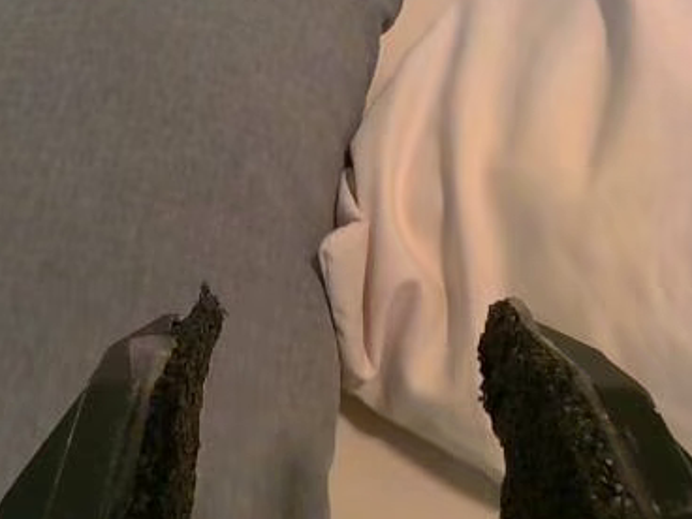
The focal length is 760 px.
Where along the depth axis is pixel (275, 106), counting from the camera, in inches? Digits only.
11.8
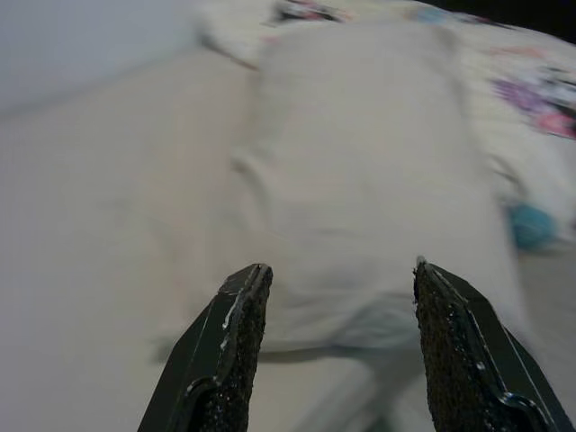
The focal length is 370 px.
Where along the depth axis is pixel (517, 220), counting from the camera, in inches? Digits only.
22.7
